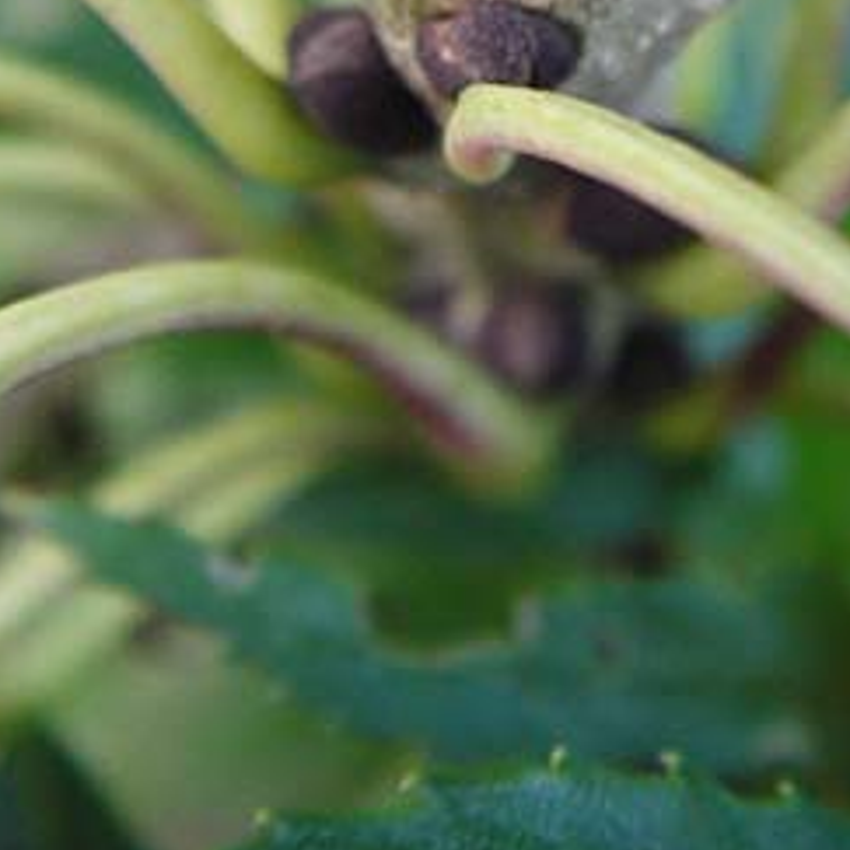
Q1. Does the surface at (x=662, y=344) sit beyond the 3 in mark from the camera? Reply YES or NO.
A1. YES

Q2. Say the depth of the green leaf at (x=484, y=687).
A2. 10.7 cm

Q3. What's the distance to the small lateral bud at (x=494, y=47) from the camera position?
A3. 9.2 cm

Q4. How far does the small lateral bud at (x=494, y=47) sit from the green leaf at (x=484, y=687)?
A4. 2.4 cm

